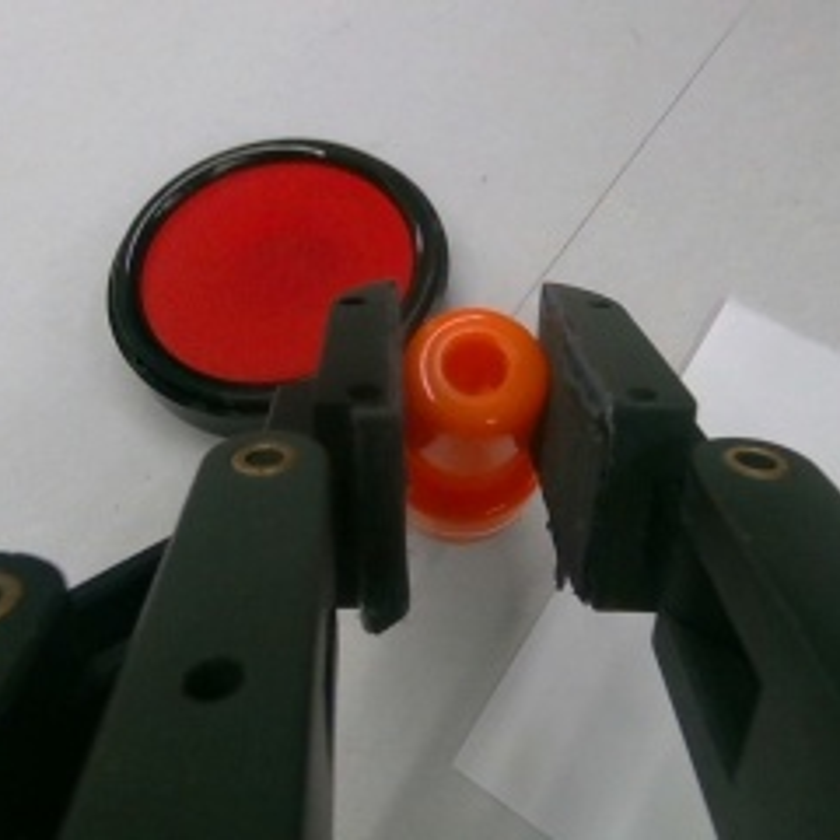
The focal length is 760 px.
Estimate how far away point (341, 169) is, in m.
0.162
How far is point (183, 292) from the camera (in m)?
0.150
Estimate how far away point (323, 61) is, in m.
0.196
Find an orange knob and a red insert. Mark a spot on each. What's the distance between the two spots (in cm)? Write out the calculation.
Orange knob: at (474, 358), depth ≈ 10.5 cm
Red insert: at (285, 236), depth ≈ 15.5 cm
Difference across the image ≈ 4.5 cm
Depth difference = 15.5 − 10.5 = 5.0 cm
Distance = √(difference across the image² + depth difference²) = √(4.5² + 5.0²) = 6.7 cm
